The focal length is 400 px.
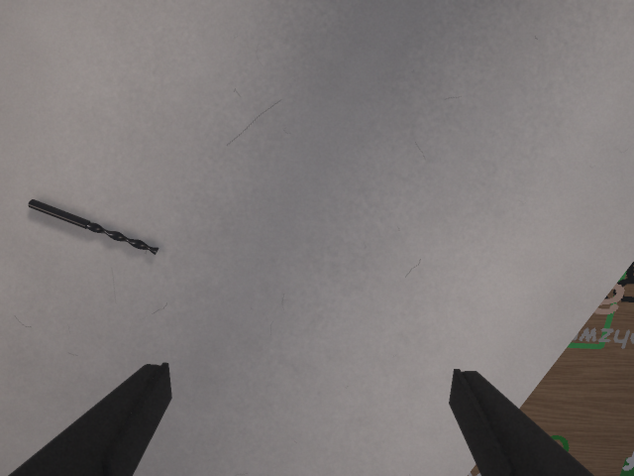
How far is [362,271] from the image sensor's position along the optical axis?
20.8 centimetres

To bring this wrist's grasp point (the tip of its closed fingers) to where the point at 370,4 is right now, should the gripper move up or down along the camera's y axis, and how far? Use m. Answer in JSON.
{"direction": "up", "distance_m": 0.136}

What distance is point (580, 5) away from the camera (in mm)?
172

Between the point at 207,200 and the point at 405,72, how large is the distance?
11.0 cm

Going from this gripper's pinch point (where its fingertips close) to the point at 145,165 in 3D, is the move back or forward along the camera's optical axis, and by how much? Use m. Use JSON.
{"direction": "forward", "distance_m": 0.089}

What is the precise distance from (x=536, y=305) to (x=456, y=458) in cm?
10.7

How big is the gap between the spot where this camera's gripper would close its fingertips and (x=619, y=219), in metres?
0.186

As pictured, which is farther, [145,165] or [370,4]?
[145,165]

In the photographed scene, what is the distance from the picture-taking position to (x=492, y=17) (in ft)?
0.568

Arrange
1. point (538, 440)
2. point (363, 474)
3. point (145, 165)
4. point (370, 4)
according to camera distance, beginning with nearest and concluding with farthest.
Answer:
point (538, 440) < point (370, 4) < point (145, 165) < point (363, 474)

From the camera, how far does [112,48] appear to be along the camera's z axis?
0.177 m

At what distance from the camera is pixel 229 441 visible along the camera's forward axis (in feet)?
0.789

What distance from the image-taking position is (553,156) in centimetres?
19.0

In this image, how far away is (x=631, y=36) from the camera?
0.575 ft

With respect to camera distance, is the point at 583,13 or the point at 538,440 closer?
the point at 538,440

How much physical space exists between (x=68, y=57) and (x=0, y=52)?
3.0 centimetres

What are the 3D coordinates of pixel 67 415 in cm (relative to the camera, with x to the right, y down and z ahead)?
(-14.5, 10.3, 23.5)

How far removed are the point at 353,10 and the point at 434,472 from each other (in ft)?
0.848

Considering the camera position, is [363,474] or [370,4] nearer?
[370,4]

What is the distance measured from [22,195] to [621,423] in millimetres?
351

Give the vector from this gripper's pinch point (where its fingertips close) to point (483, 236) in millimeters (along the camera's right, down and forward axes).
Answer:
(85, -38, 100)

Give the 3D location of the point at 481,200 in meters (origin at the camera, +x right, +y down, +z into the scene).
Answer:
(0.081, -0.018, 0.197)

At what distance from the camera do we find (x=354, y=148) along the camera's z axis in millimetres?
190

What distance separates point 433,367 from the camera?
0.738 feet

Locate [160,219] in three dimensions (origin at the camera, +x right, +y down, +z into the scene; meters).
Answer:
(-0.077, -0.009, 0.200)

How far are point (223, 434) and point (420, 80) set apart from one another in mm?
221

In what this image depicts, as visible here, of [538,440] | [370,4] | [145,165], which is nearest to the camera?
[538,440]
